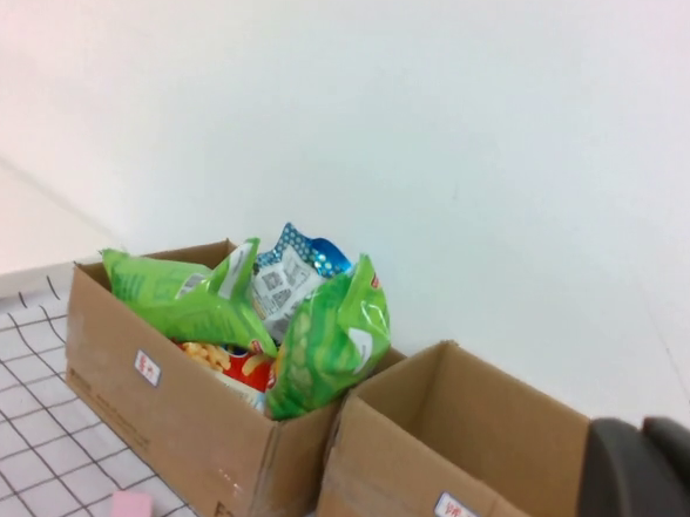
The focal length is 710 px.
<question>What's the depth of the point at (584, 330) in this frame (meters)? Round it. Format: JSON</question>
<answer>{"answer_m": 0.65}</answer>
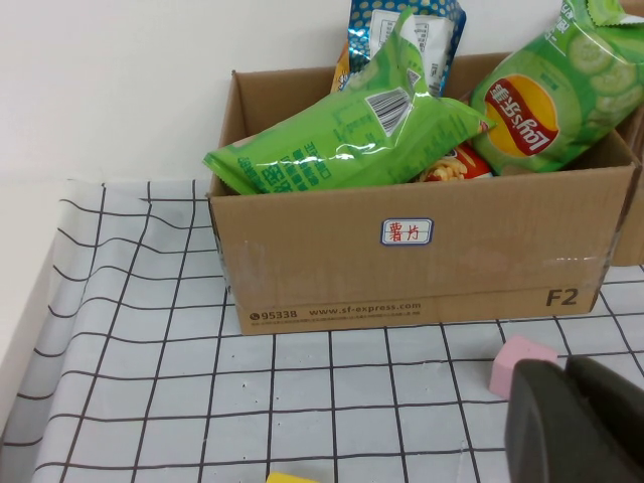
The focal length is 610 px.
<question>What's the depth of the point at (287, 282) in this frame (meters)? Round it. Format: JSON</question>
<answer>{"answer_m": 0.49}</answer>
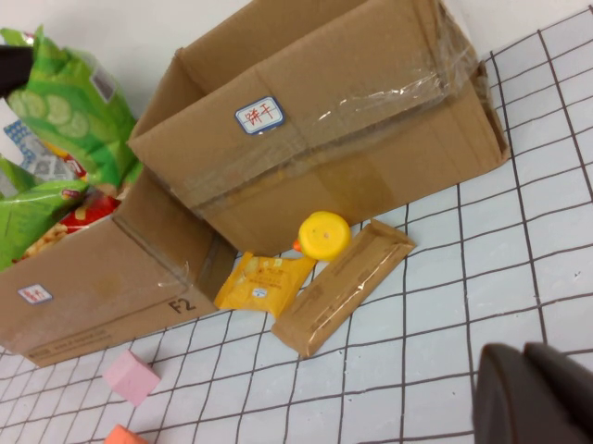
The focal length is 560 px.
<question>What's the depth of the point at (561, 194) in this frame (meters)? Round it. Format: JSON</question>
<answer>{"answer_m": 0.42}</answer>
